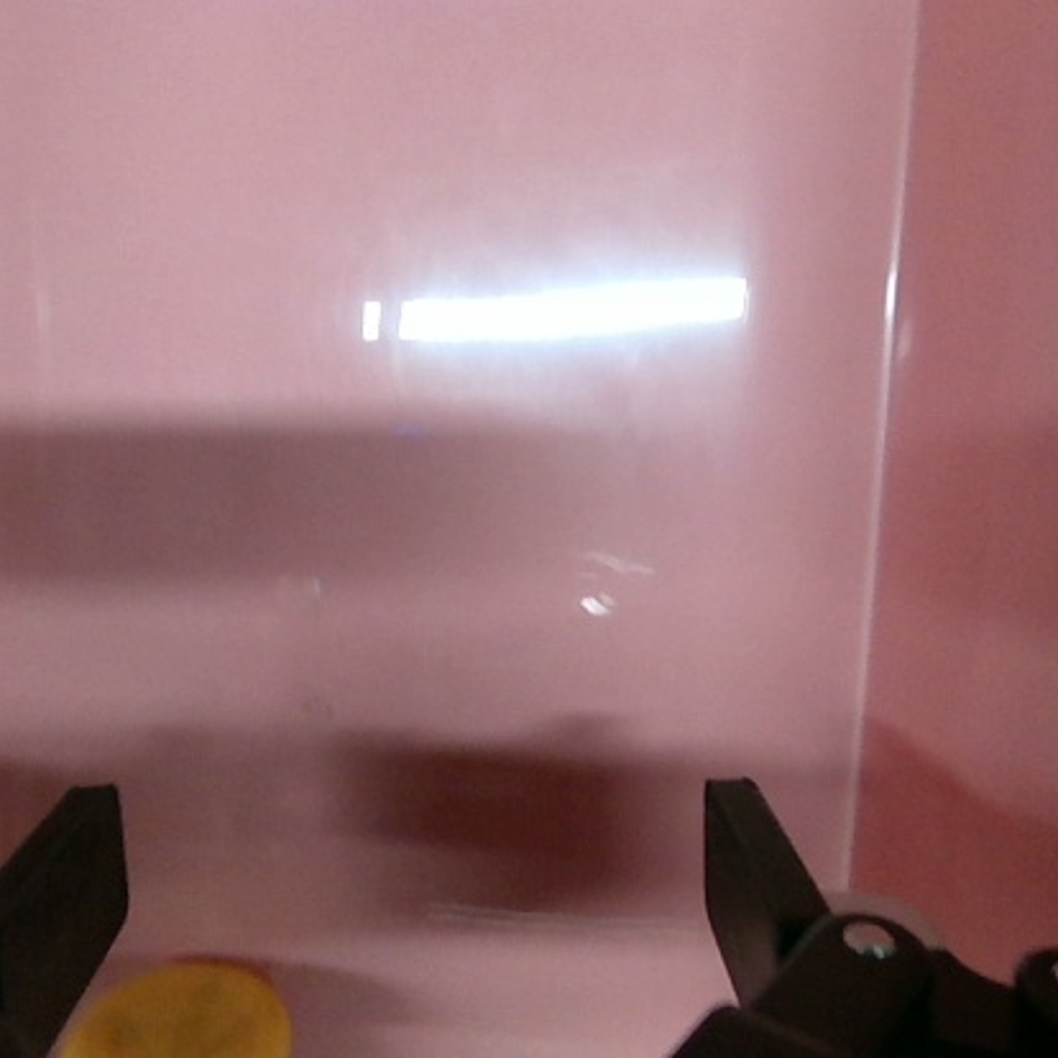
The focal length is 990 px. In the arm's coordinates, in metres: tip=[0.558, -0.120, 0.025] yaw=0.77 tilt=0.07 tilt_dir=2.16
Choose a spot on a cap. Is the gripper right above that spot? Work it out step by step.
Cap: at (180, 1018)
Where the gripper would land: (422, 751)
Offset right in the picture ≈ -0.045 m
Offset up in the picture ≈ -0.047 m
Picture right, in the arm's axes = (cos(yaw), sin(yaw)) = (cos(0.77), sin(0.77)) = (0.718, 0.696)
Picture up, in the arm's axes = (-sin(yaw), cos(yaw)) = (-0.696, 0.718)
Move = offset right * picture right + offset up * picture up = -0.045 * (0.718, 0.696) + (-0.047) * (-0.696, 0.718) = (0.000, -0.065) m
Goal = tip + move = (0.558, -0.120) + (0.000, -0.065) = (0.558, -0.185) m
Length of the move = sqrt(0.000^2 + (-0.065)^2) = 0.065 m
Lined up (within 0.02 m)? 0.065 >= 0.02, so no
